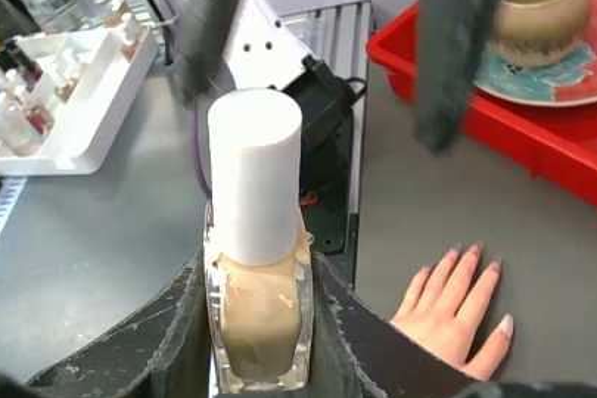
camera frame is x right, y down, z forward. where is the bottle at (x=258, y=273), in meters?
(-0.003, 0.016, 0.108)
